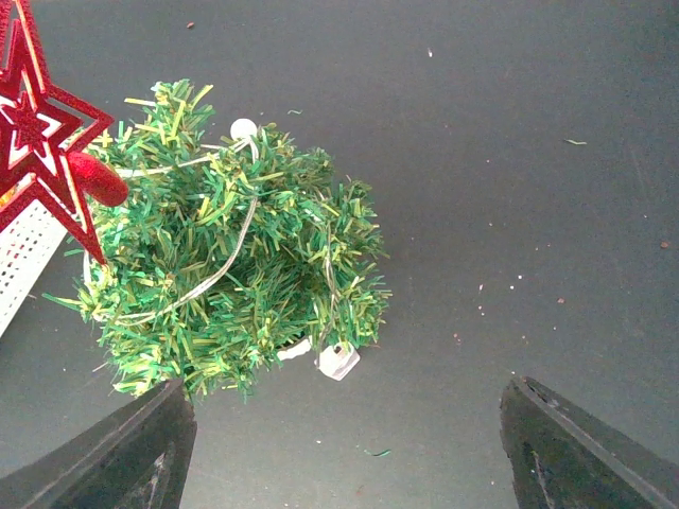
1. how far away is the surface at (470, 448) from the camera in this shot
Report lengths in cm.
37.3 centimetres
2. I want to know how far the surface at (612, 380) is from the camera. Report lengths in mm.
377 millimetres
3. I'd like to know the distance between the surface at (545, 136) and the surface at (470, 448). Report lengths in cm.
34.5 centimetres
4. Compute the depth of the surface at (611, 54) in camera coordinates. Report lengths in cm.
49.4 centimetres
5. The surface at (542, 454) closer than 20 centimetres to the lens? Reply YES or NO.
YES
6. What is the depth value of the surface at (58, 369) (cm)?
44.6 centimetres
